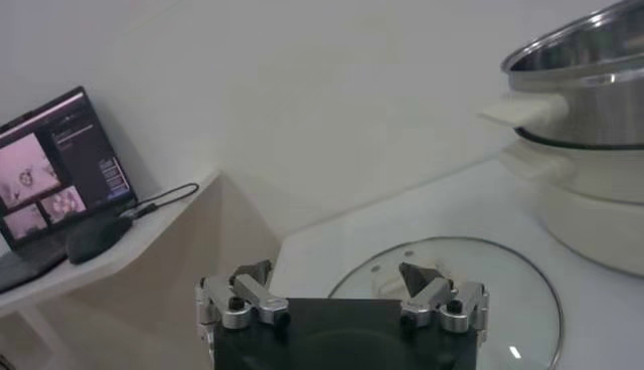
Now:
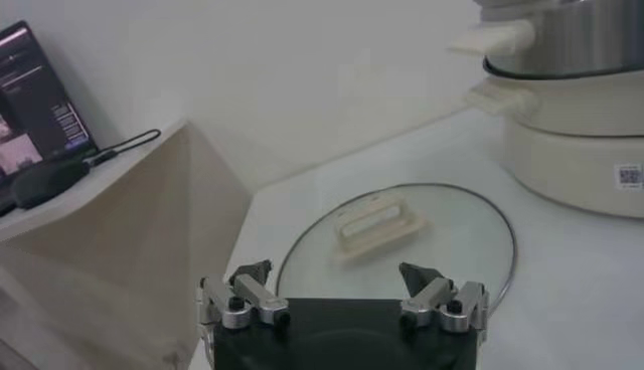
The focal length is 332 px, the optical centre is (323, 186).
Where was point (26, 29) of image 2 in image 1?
[82, 93]
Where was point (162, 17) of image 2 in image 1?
[202, 78]
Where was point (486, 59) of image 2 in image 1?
[519, 126]
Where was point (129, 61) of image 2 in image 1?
[170, 118]
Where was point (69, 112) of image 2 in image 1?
[114, 165]
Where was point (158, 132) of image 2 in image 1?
[196, 186]
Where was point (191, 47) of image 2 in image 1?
[227, 104]
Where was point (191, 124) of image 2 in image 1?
[224, 173]
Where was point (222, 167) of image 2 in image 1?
[253, 214]
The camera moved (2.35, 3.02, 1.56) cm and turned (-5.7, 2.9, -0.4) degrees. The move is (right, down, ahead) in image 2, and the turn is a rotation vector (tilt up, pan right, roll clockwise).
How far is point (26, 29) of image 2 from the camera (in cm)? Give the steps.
Match in image 1: (82, 93)
Lens distortion: small
With the camera's turn undone = (82, 93) rotated by (5.7, -2.9, 0.4) degrees = (47, 50)
Parallax in x = 47 − 26 = 21 px
Pixels from centre = 47 − 323 = -276 px
Depth = (focal length × move right − pixels from centre × move ahead) ÷ parallax = (332 × 2.35 − (-276) × 1.56) ÷ 21 = (780.2 − (-430.56)) ÷ 21 = 1210.76 ÷ 21 = 57.7 cm
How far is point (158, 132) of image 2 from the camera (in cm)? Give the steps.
Match in image 1: (196, 186)
Lens distortion: small
With the camera's turn undone = (196, 186) rotated by (5.7, -2.9, 0.4) degrees = (176, 152)
Parallax in y = 152 − 132 = 20 px
Pixels from centre = 152 − 186 = -34 px
Depth = (focal length × move down − pixels from centre × move ahead) ÷ parallax = (332 × 3.02 − (-34) × 1.56) ÷ 20 = (1002.64 − (-53.04)) ÷ 20 = 1055.68 ÷ 20 = 52.8 cm
